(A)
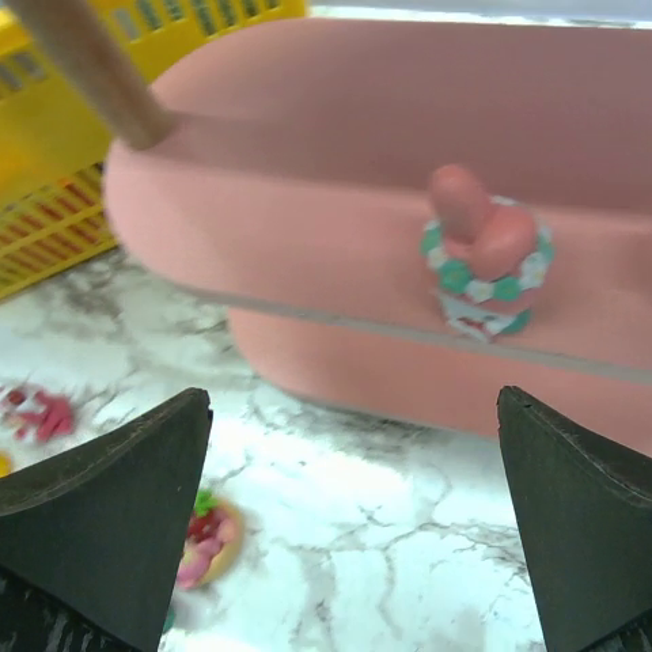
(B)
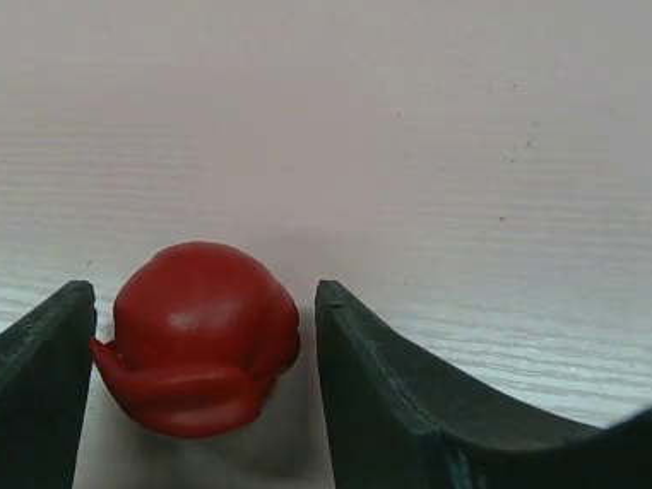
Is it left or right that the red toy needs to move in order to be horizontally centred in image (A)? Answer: right
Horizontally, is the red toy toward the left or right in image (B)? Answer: left
